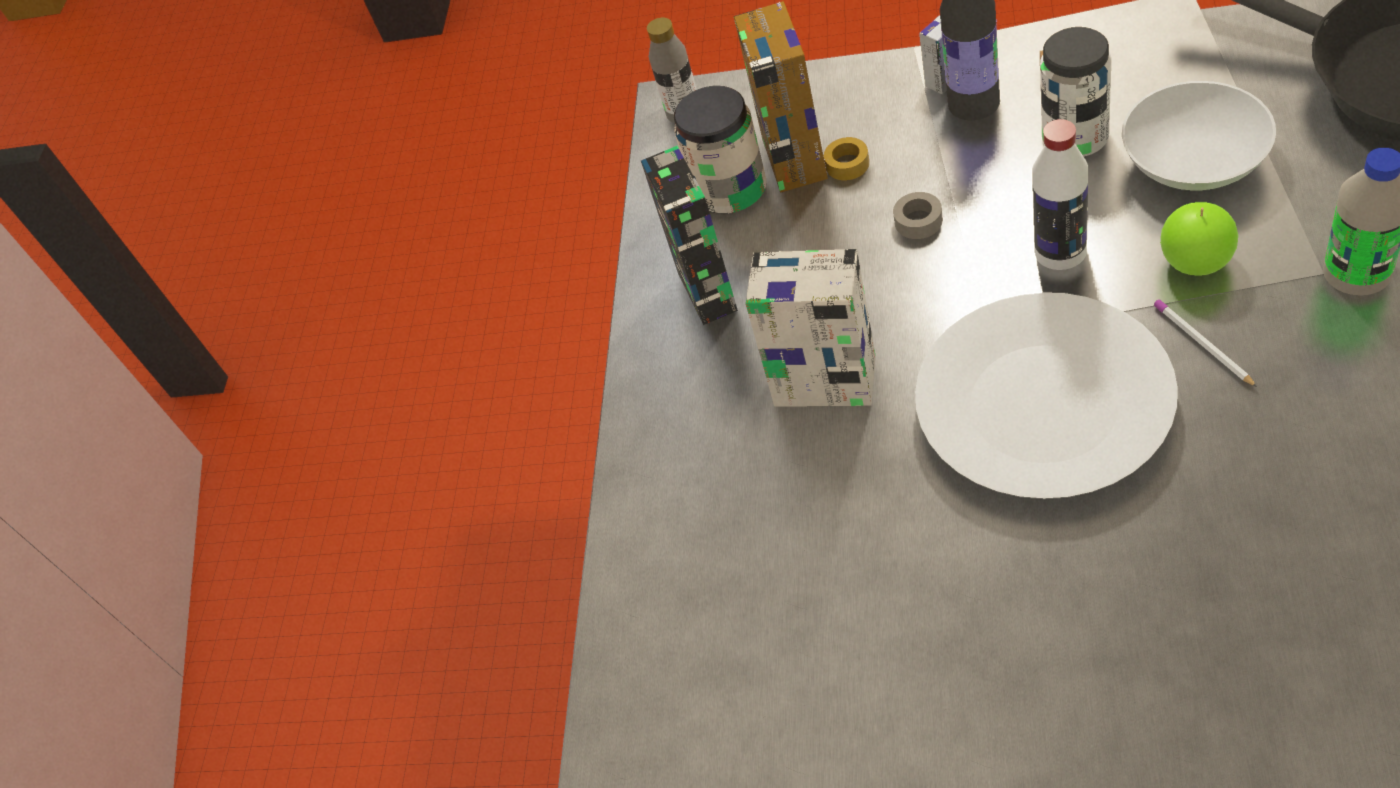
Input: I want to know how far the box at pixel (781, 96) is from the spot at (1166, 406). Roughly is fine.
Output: Around 0.5m
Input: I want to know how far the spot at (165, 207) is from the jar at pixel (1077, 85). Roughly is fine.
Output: Around 2.2m
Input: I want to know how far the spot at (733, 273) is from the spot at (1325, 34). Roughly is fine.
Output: Around 0.7m
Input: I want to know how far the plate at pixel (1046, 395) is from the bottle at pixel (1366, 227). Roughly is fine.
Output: Around 0.3m
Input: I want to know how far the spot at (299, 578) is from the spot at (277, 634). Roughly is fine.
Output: Around 0.1m
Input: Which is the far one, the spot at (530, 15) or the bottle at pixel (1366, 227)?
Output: The spot at (530, 15)
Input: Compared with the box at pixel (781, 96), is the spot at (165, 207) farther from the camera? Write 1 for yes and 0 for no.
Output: 1
